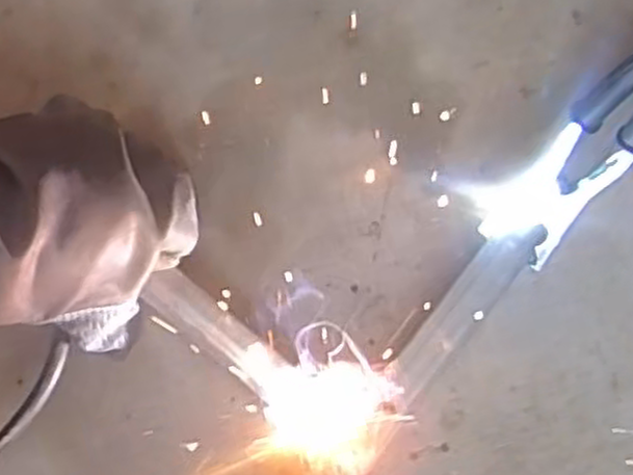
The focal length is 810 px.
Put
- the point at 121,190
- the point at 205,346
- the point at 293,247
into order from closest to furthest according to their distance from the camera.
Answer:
the point at 121,190
the point at 205,346
the point at 293,247

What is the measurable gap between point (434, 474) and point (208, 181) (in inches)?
8.51

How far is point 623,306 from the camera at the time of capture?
19.23 inches

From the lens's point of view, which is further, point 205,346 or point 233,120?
point 233,120

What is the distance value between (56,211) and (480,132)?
269mm

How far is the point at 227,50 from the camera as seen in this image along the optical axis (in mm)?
517

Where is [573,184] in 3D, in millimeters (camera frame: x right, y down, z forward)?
(131, -27, 418)

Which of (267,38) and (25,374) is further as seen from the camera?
(267,38)

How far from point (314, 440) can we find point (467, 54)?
0.864ft

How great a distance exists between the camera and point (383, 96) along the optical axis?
509 mm

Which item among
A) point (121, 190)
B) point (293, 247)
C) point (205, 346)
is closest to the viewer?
point (121, 190)

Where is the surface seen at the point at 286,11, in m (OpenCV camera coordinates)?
(-0.020, -0.146, 0.526)

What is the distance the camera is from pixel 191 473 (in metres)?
0.444

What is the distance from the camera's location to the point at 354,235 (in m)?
0.488

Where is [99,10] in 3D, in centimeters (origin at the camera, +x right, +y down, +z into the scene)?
(-14.1, -14.7, 52.1)

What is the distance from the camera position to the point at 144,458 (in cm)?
44.7

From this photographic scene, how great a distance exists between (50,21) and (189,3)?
0.091 metres

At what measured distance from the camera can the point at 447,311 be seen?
0.444 metres

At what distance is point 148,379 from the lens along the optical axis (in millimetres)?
455

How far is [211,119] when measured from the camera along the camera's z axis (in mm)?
503

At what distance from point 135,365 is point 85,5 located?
238 mm

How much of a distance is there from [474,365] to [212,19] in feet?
0.893

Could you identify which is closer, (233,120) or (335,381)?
(335,381)
